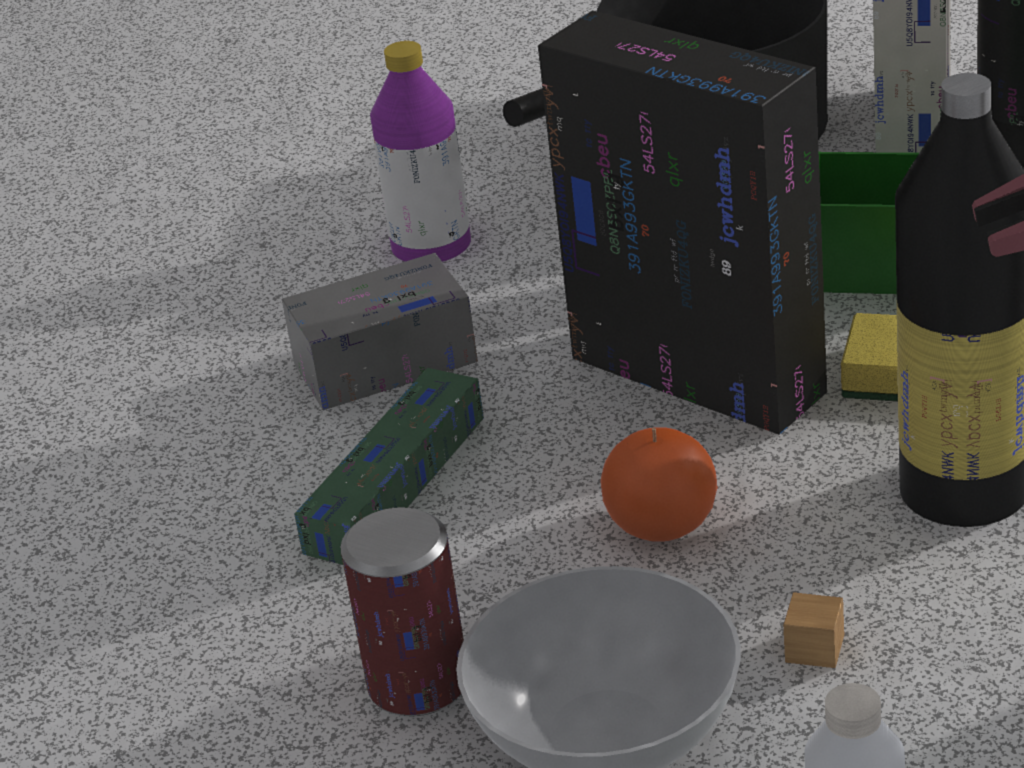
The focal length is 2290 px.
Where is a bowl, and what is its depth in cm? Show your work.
Position in the image: (600, 669)
Edge pixels: (457, 667), (738, 667)
Size in pixels = 738 - 457 = 281 px
Physical size ≈ 17.0 cm
Distance from the camera = focal length · physical size / size in pixels = 2290 · 17.0 / 281 = 138.5 cm
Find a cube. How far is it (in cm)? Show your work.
Position in the image: (813, 630)
Edge pixels: (809, 664), (817, 595)
Size in pixels = √((817 - 809)² + (664 - 595)²) = 69 px
Physical size ≈ 4.3 cm
Distance from the camera = focal length · physical size / size in pixels = 2290 · 4.3 / 69 = 142.7 cm
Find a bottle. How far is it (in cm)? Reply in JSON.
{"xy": [959, 322], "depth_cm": 145.1}
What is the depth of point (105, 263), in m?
1.959
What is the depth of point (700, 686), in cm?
141.1
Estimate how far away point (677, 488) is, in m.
1.520
